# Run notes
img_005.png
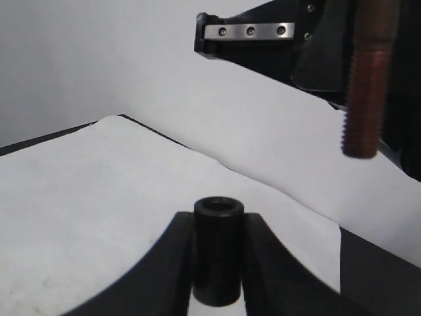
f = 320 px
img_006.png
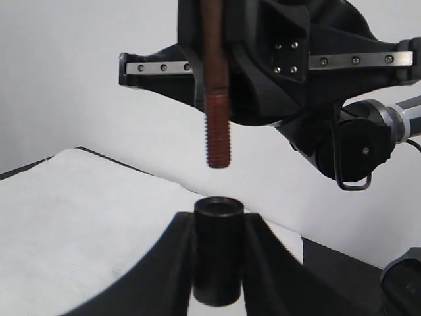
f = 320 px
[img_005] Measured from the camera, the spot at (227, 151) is 763 mm away.
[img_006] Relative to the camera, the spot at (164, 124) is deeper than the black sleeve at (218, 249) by 649 mm.
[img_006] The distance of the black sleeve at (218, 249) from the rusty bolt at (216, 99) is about 52 mm.
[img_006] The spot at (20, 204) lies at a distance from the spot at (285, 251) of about 598 mm.
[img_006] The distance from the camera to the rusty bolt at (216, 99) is 117 mm.
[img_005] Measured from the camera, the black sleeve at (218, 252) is 104 mm away.
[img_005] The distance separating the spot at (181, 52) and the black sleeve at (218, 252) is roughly 655 mm.
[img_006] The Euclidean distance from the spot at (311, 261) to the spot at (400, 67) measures 570 mm.
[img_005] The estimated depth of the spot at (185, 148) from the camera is 785 mm.
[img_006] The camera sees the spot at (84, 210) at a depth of 603 mm.
